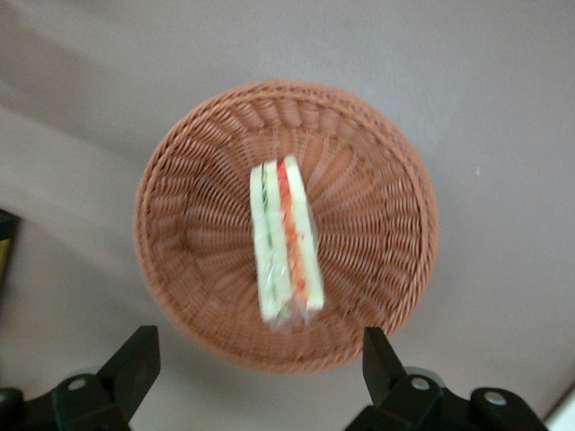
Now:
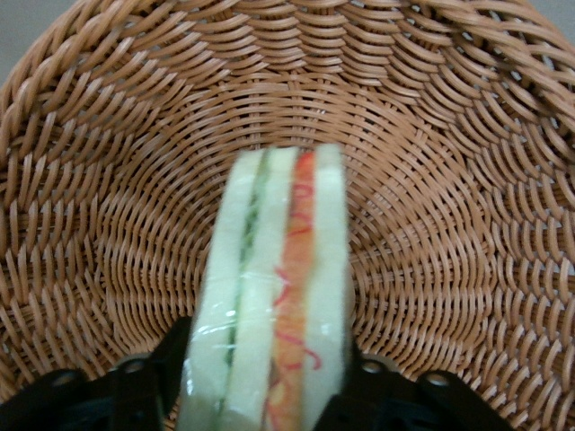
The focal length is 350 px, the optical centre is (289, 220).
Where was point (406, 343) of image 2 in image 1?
[351, 243]
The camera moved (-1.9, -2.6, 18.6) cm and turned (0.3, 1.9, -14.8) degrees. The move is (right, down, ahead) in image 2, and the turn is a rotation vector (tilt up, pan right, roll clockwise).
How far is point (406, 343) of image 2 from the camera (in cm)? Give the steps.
Same point in image 1: (351, 243)
Lens distortion: small
Without the rotation = (351, 243) rotated by (-0.3, -1.9, 14.8) degrees = (331, 258)
Shift in y = 258 − 343 = -85 px
Pixels from centre = 258 − 220 = 38 px
Depth = (focal length × move down − pixels from centre × move ahead) / shift = (350 × (-2.6) − 38 × 18.6) / (-85) = (-910 − 706.8) / (-85) = -1616.8 / (-85) = 19.0 cm
